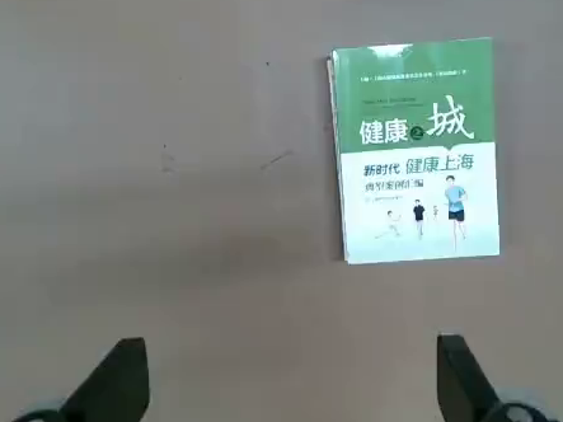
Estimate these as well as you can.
- How far from the camera would you say the book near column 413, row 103 is? Answer in a sentence.
- The depth is 537 mm.
- Give the two-axis move, ignoring depth, that centers the gripper on the book. Answer in a sentence.
- Correction is 105 mm right and 78 mm up.
